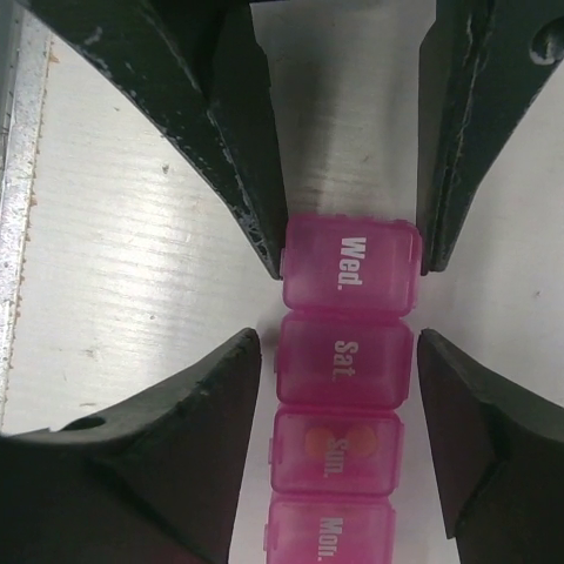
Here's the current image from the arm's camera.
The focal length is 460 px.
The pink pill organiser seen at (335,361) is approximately 2.6 cm in width.
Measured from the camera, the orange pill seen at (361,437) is 13.6 cm away.
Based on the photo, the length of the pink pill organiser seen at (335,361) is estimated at 4.0 cm.
